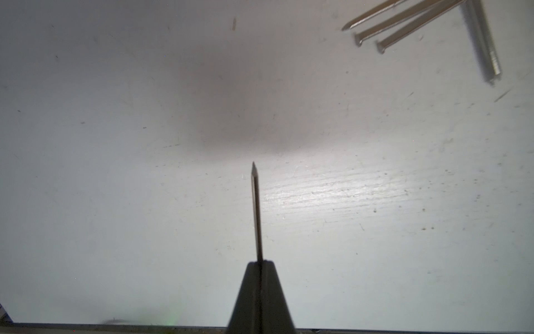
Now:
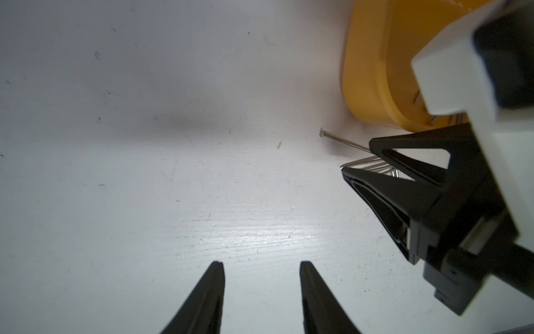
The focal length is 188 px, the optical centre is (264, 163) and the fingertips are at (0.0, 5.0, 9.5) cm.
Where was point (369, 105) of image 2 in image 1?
out of view
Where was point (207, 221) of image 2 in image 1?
[179, 146]
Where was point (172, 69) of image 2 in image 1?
out of view
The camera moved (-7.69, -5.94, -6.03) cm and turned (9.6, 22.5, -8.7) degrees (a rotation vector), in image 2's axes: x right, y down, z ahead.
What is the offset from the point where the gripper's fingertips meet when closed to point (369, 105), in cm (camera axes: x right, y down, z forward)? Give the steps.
In image 1: out of view, so can't triangulate
Depth by eye ≈ 15.8 cm
Right of the camera ≈ 8.9 cm
Down from the camera ≈ -4.6 cm
Offset = (right, down, depth) − fingertips = (8.9, -4.6, 15.8) − (0.0, 5.0, 9.5) = (8.9, -9.6, 6.3) cm
Is that point where the fingertips would close? no
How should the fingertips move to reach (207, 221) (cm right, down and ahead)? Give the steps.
In image 1: (179, 146)
Lens distortion: small
Without the rotation = (179, 146) rotated by (-9.6, -22.5, 8.7) degrees = (68, 154)
Disparity in x = 68 − 207 = -139 px
Pixels from centre = 68 − 264 = -196 px
Depth = (focal length × move right − pixels from centre × move ahead) / disparity = (188 × (-7.69) − (-196) × (-6.03)) / (-139) = (-1445.72 − 1181.88) / (-139) = -2627.6 / (-139) = 18.9 cm
Right of the camera ≈ -5.7 cm
Down from the camera ≈ 5.5 cm
Offset = (right, down, depth) − fingertips = (-5.7, 5.5, 18.9) − (0.0, 5.0, 9.5) = (-5.7, 0.5, 9.4) cm
Is that point where the fingertips would close? no
